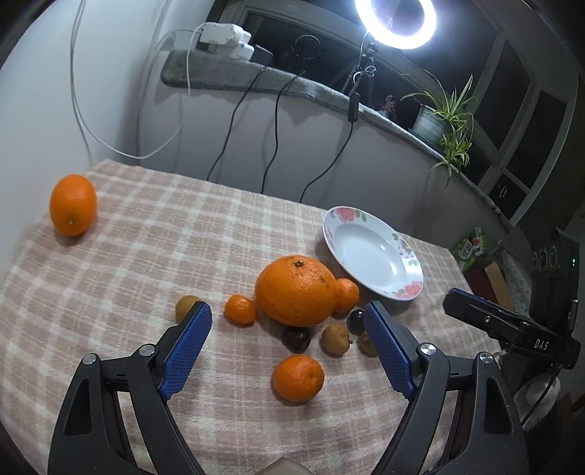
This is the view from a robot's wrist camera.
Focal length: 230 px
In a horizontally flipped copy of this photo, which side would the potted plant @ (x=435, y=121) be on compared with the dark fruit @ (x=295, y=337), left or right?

left

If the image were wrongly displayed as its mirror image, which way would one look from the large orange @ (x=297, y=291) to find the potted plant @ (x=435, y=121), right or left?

left

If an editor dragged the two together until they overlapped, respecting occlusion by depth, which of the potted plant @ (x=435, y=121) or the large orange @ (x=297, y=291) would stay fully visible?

the large orange

